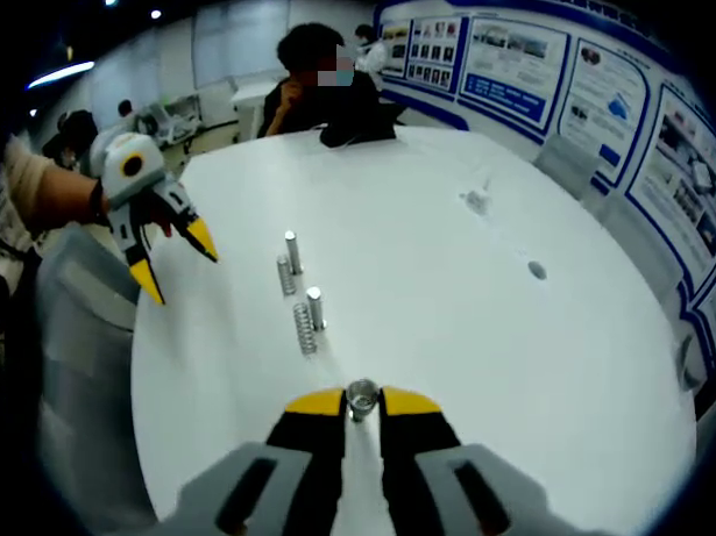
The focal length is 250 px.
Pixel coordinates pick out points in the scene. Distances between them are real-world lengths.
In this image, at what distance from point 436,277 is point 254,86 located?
125.77 inches

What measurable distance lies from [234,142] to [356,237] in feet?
11.232

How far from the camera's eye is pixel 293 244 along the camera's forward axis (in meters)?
0.256

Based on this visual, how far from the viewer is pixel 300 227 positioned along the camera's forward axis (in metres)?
0.352

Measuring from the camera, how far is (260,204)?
0.390 m

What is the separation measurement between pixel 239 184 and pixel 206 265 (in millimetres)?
228

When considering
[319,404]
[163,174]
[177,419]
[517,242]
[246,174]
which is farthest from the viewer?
[246,174]

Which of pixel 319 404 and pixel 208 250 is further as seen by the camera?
pixel 208 250

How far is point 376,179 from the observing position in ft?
1.525

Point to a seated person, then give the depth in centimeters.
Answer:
(326, 91), 64.8 centimeters

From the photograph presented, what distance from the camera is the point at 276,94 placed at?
694mm

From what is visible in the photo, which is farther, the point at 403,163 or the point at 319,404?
the point at 403,163

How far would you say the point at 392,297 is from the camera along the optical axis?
10.91 inches

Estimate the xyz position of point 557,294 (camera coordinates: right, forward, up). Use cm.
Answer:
(31.6, 29.3, -4.1)

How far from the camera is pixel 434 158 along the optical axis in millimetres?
578

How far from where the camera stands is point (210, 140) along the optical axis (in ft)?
9.833

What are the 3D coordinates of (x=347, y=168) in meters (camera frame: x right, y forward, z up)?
(-0.023, 0.497, 0.216)

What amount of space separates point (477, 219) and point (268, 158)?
0.487 meters
